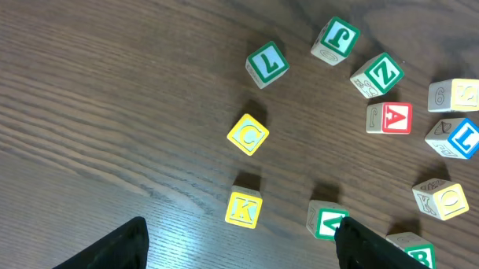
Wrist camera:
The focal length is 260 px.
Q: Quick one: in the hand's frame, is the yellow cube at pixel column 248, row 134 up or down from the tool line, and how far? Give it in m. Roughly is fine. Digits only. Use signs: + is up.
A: -0.03
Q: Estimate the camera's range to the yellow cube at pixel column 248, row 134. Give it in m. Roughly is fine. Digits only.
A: 0.24
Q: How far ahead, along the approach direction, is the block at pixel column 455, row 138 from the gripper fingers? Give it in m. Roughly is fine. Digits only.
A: 0.15
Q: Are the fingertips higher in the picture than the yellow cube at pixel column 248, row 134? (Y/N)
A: N
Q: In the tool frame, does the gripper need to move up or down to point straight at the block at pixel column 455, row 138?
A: down
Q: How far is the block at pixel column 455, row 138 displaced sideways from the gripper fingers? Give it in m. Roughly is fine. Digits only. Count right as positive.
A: 0.21
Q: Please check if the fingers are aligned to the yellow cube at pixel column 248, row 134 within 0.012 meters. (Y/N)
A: N
